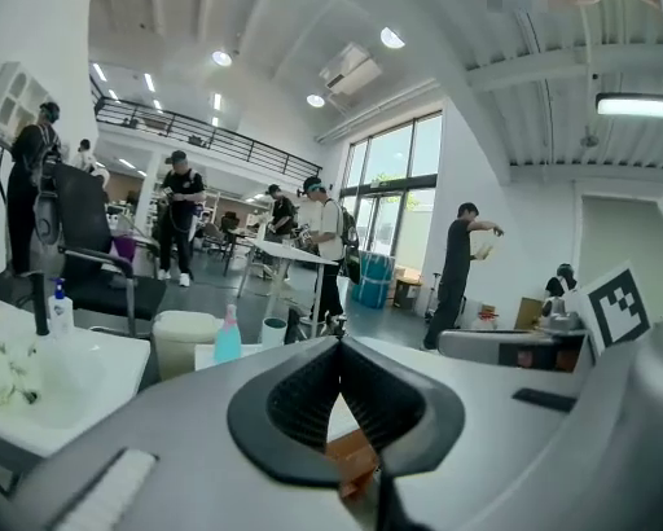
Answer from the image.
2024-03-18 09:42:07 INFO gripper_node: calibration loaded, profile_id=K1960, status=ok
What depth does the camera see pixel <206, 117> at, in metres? about 4.15 metres
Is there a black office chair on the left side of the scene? Yes, there is.
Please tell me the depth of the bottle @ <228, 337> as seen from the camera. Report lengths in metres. about 0.50 metres
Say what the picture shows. The picture shows a gripper's view of a large, bright indoor workspace where several people are standing among tables and equipment.
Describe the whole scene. A wide-angle view shows a bright, high-ceilinged workspace with several people standing around and a railed upper level at the back. Black gripper jaws are in the foreground, with a white sink, bottles and a black chair to the left. Tall windows let in daylight, and a black-and-white square marker is on the right.
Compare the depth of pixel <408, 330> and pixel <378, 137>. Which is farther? pixel <378, 137>
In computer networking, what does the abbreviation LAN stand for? Local area network
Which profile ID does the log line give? The profile ID in the log line is K1960.
